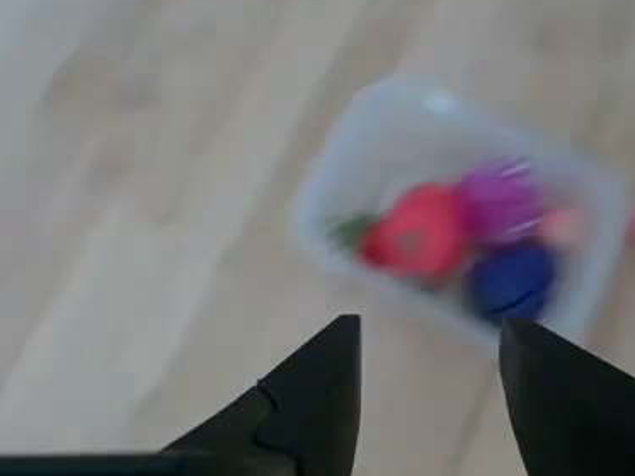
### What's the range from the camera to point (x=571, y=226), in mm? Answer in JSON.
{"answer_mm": 317}

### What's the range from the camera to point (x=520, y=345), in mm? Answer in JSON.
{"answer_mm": 88}

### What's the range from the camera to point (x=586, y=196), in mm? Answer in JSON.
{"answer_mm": 348}

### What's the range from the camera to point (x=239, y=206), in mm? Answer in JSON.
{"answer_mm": 385}

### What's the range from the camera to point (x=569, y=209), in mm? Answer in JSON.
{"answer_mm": 321}

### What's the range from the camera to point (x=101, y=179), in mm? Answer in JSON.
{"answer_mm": 407}

